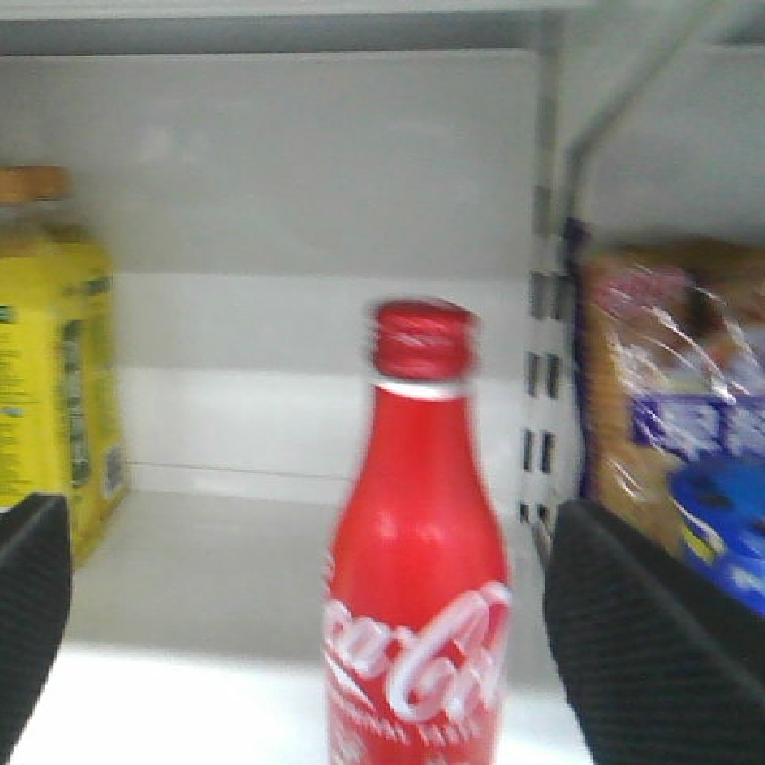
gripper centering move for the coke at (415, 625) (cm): right: 3; down: 7
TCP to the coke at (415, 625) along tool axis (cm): 7
